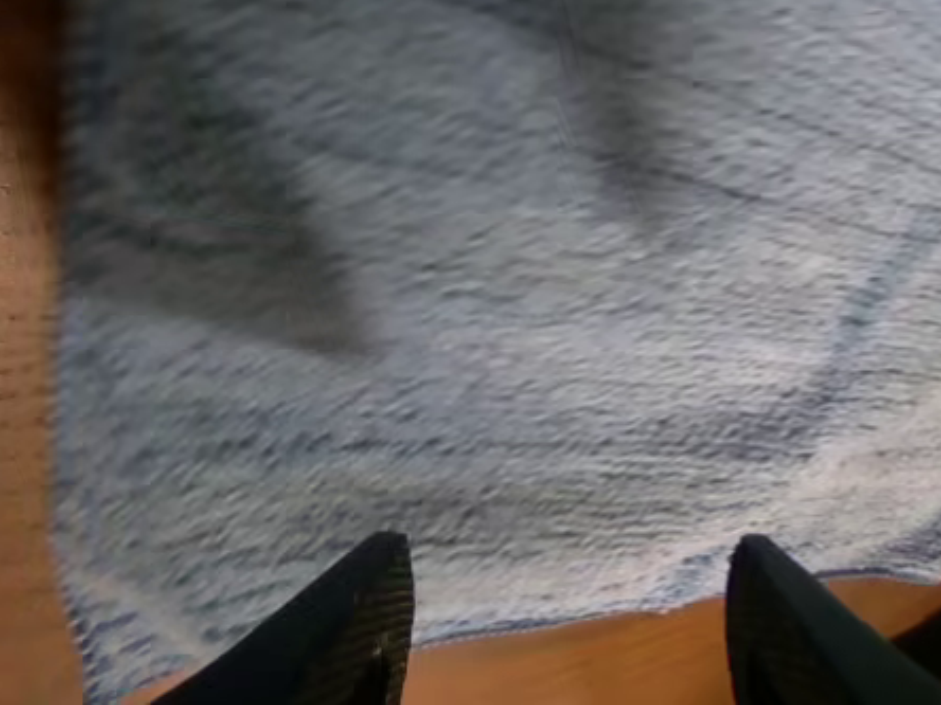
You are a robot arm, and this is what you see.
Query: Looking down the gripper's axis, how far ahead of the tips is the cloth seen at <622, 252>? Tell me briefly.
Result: 44 millimetres more.
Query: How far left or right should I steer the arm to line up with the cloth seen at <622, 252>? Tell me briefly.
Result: 11 millimetres right, roughly.
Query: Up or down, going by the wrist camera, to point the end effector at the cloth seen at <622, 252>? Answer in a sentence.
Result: The answer is up.
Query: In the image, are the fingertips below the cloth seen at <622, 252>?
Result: Yes.
